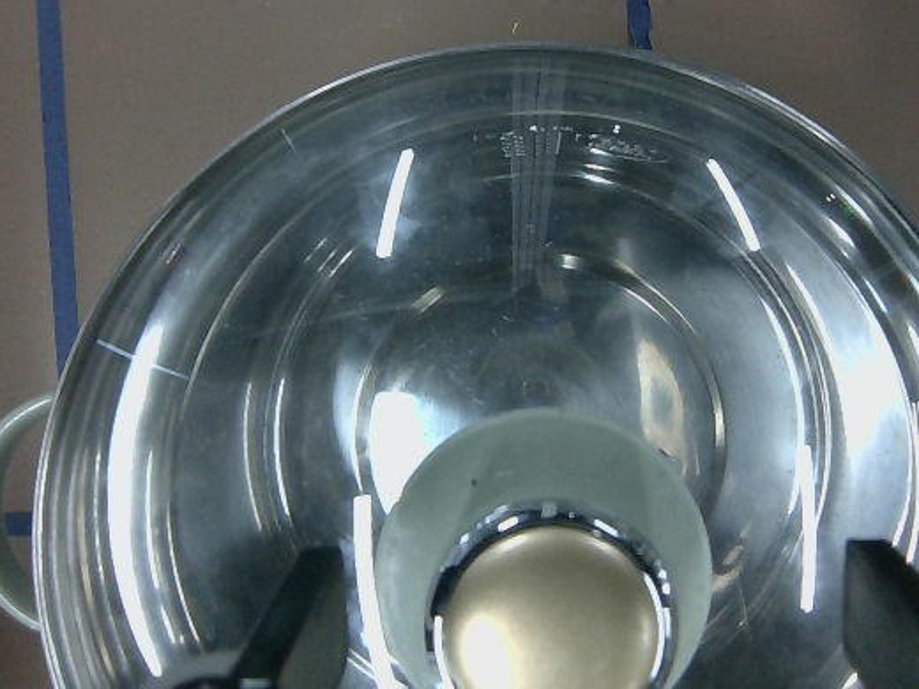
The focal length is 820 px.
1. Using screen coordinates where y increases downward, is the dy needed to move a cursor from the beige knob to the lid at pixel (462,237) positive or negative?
Negative
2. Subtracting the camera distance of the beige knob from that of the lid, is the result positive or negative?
Positive
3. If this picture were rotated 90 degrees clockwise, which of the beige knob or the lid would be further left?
The beige knob
